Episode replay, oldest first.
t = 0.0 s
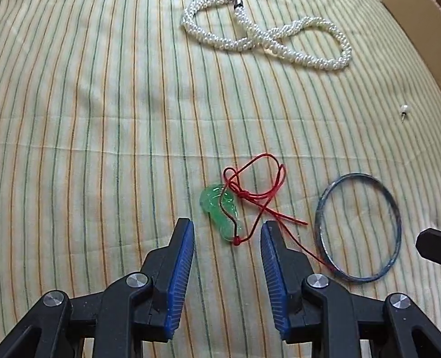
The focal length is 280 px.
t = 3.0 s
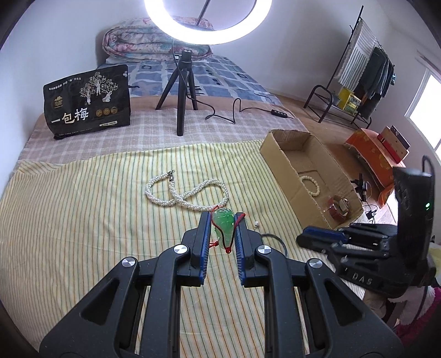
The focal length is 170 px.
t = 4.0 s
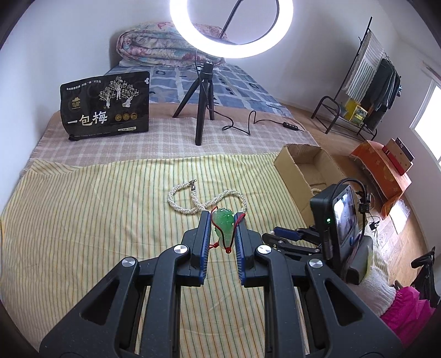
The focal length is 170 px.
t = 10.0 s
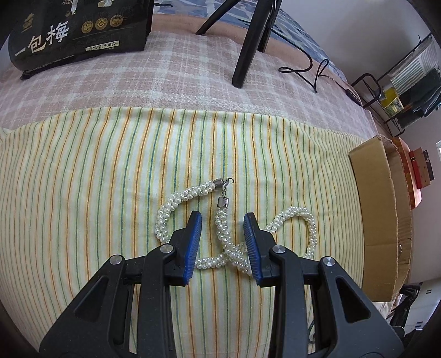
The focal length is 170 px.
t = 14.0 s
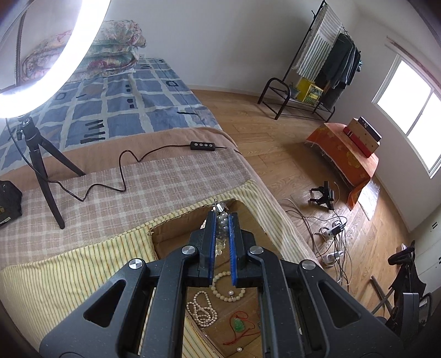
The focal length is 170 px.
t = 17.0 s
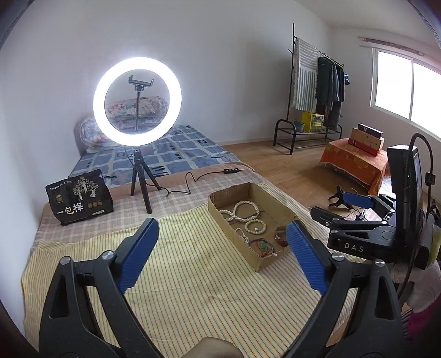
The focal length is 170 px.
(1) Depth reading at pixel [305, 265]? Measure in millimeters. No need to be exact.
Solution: Roughly 78 mm.
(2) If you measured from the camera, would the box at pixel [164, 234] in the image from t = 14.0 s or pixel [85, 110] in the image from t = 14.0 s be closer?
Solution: The box at pixel [164, 234] in the image from t = 14.0 s sits closer.
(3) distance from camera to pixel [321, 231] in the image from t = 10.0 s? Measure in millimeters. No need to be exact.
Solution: About 147 mm from the camera.
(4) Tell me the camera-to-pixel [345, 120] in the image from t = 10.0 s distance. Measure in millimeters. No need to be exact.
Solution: The depth is 256 mm.
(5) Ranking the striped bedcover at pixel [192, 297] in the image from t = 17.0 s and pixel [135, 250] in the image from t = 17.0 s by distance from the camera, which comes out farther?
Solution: The more distant is the striped bedcover at pixel [192, 297] in the image from t = 17.0 s.
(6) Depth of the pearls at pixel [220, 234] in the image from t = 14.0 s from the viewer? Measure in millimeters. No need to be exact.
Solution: Depth: 114 mm.
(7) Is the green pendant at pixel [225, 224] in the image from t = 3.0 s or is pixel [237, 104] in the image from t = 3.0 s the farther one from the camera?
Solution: Pixel [237, 104] in the image from t = 3.0 s, by depth.
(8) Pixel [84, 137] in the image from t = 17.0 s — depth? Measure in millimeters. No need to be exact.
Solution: It's 872 mm away.
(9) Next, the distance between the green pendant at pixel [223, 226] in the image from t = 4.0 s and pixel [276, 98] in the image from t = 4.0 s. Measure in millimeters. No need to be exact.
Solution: They're about 2029 mm apart.
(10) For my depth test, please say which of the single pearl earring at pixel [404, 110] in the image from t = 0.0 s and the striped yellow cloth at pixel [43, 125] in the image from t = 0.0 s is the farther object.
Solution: the single pearl earring
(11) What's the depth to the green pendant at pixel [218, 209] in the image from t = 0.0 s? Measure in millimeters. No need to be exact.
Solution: Depth: 143 mm.
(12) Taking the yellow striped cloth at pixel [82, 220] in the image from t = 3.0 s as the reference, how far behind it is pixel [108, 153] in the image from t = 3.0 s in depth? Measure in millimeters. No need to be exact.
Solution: Looks like 99 mm.
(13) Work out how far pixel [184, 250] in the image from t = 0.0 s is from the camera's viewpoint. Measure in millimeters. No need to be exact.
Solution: I'd say 102 mm.
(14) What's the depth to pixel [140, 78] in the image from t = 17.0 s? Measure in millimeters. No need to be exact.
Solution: It's roughly 378 mm from the lens.
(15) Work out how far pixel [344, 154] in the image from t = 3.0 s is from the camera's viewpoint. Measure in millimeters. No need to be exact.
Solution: That's 1318 mm.
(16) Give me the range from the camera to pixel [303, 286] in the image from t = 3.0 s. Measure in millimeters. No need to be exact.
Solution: It's about 60 mm away.
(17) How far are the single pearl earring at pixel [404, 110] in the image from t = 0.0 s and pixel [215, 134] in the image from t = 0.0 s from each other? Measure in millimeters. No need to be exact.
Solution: Estimated: 162 mm.
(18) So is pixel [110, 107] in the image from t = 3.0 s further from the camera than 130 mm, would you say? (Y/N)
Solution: Y
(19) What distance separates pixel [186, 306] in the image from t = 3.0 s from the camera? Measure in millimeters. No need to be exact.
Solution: Around 168 mm.
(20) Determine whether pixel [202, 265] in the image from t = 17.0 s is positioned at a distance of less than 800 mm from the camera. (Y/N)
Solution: Y
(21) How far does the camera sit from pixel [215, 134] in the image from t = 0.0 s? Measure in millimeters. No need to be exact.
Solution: I'd estimate 157 mm.
